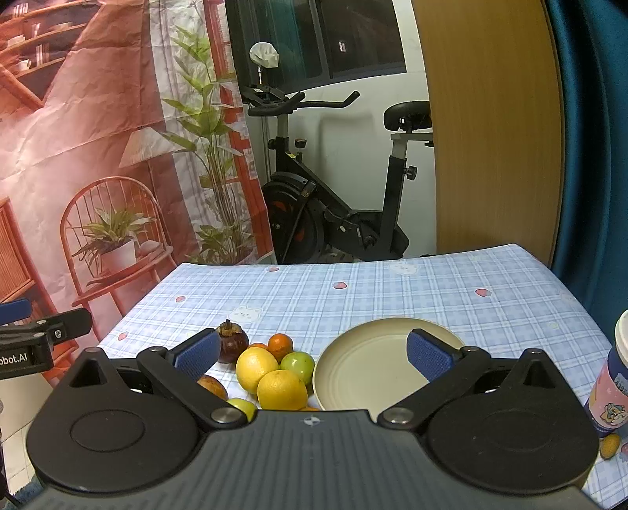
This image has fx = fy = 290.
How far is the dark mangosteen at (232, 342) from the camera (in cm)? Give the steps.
Actual size ≈ 6.1 cm
Opposite edges: (231, 321), (234, 363)
Size in pixels = √((234 − 231)² + (363 − 321)²) = 42 px
Distance = focal length × actual size / size in pixels = 290 × 6.1 / 42 = 42.1 cm
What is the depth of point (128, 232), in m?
0.92
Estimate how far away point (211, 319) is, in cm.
52.4
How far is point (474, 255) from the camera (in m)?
0.57
